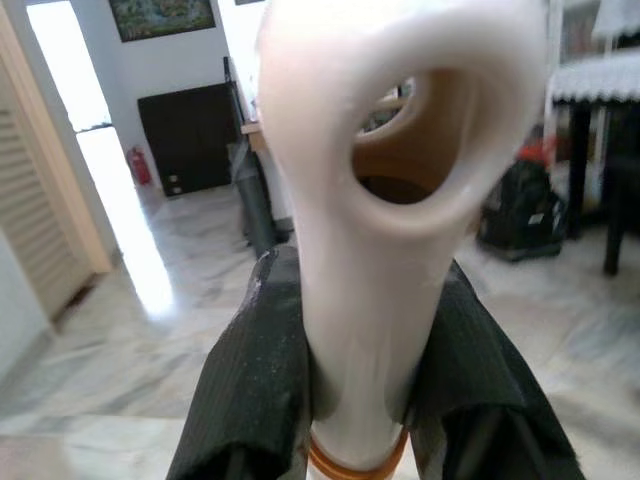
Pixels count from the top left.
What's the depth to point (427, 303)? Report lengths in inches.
roughly 2.3 inches
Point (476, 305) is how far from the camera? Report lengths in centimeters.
roughly 7.7 centimeters
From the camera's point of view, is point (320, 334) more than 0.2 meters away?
no
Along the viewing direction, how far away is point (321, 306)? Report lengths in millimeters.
roughly 58 millimeters
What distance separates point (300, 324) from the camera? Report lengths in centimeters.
roughly 6.6 centimeters
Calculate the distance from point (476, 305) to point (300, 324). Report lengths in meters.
roughly 0.034 meters
